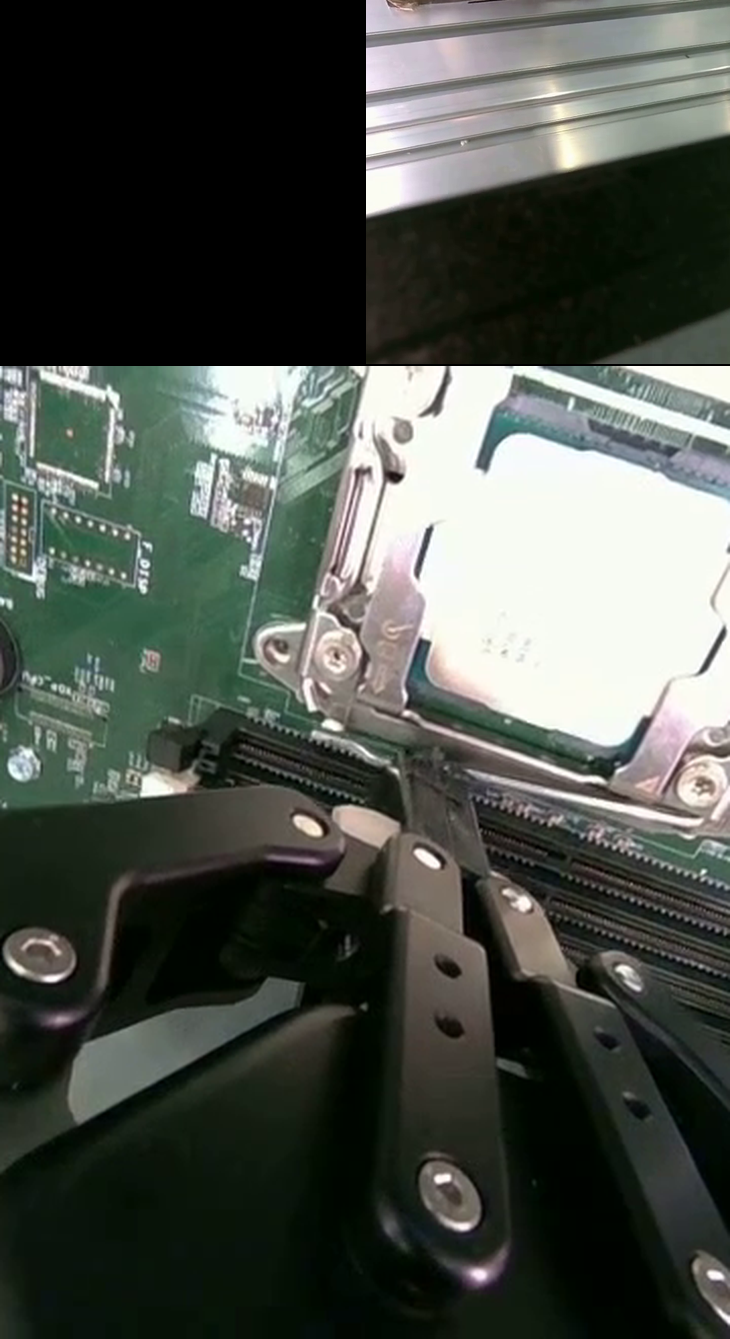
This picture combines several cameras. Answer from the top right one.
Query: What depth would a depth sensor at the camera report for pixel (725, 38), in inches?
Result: 10.2 inches
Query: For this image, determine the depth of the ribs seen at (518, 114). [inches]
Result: 8.2 inches
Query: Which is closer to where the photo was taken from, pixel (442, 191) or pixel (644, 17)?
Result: pixel (442, 191)
